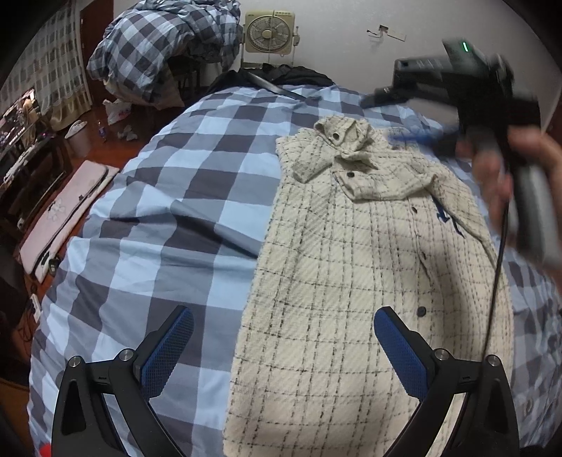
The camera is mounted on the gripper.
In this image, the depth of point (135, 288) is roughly 232 millimeters.
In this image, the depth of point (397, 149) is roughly 439 millimeters.
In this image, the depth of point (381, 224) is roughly 329 millimeters.
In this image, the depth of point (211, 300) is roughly 242 millimeters.
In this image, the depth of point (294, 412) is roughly 179 millimeters.
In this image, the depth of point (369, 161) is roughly 394 millimeters.
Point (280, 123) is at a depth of 488 millimeters.
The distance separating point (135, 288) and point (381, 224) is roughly 380 millimeters.
